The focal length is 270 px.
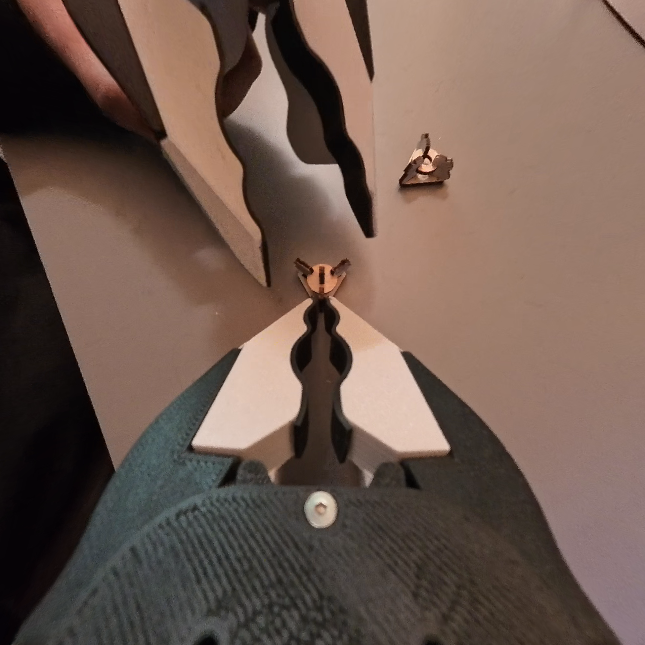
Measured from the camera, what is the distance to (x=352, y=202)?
13.8 cm

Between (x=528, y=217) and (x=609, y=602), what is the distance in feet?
0.69

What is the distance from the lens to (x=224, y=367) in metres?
0.09

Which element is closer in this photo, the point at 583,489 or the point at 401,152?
the point at 583,489

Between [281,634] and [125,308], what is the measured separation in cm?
18.5

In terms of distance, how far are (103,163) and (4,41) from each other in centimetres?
7.5

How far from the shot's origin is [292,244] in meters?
0.17

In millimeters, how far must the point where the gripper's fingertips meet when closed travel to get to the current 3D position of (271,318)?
37

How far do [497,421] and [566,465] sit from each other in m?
0.04

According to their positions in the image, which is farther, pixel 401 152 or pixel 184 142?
pixel 401 152

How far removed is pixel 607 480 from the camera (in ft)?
0.48

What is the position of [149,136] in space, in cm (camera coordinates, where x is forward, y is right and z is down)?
(12.3, -7.9, -8.5)

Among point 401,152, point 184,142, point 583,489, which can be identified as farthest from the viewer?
point 401,152

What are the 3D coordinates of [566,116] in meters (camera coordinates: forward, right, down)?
(0.186, 0.168, -0.142)

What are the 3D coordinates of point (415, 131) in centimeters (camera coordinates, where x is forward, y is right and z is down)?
(18.8, 6.5, -13.2)

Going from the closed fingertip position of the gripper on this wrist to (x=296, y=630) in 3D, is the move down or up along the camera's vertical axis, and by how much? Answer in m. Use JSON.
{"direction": "down", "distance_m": 0.057}

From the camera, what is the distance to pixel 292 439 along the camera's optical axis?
7.1cm

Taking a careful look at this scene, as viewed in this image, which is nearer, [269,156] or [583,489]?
[583,489]

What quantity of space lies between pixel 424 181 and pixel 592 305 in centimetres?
12.6

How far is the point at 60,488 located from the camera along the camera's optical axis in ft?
0.60

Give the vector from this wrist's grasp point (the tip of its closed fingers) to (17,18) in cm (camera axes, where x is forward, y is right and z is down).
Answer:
(0.1, -17.3, -15.8)

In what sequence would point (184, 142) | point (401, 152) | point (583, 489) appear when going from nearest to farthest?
point (184, 142), point (583, 489), point (401, 152)

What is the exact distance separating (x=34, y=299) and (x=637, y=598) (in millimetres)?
389

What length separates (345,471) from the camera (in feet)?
0.49

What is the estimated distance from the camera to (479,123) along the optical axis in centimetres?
18.7

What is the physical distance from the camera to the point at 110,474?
0.679 ft

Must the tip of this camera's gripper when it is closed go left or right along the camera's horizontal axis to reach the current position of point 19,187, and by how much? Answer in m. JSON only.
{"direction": "left", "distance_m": 0.208}
